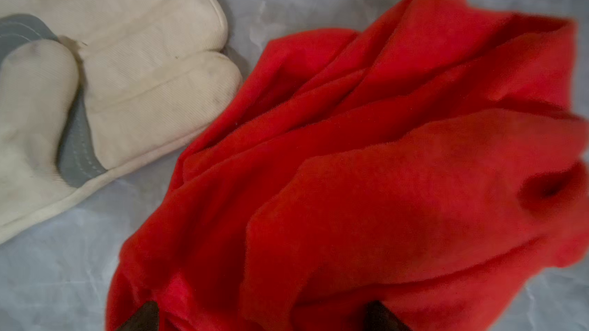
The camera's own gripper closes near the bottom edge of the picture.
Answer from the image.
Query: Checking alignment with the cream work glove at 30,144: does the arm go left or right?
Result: Left, as far as I can tell.
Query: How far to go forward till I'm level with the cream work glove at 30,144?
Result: Estimated 0.07 m.
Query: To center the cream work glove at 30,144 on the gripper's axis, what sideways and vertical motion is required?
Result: Move 0.13 m left and 0.05 m up.
